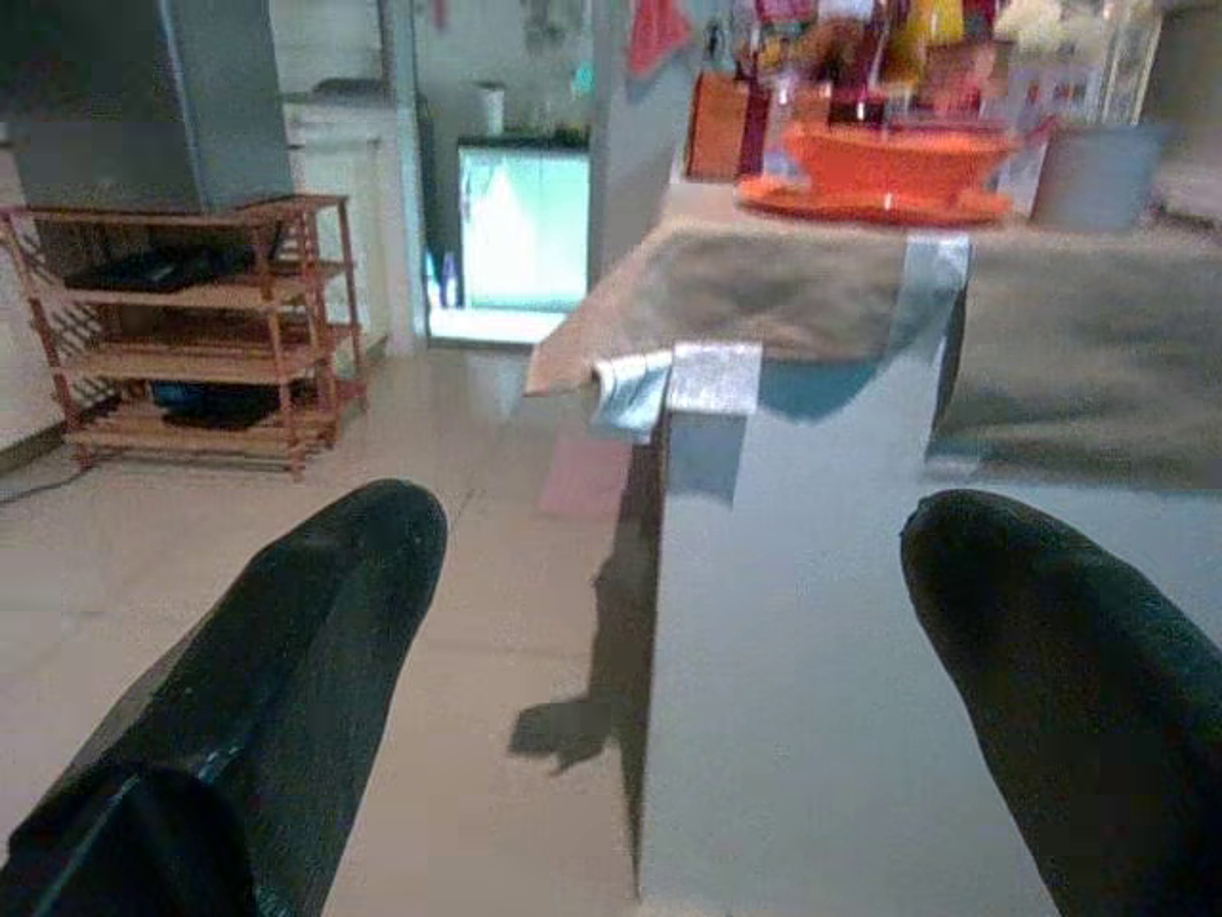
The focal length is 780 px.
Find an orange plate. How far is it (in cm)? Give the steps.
Position in the image: (978, 209)
Edges: (737, 194), (1009, 213)
Span in the image = √((1009 - 737)² + (213 - 194)²) = 273 px
Actual span ≈ 21.8 cm
Depth = focal length × actual span / span in the image = 780 × 21.8 / 273 = 62.3 cm
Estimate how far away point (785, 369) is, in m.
0.633
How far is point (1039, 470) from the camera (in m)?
0.650
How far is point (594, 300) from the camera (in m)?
0.583
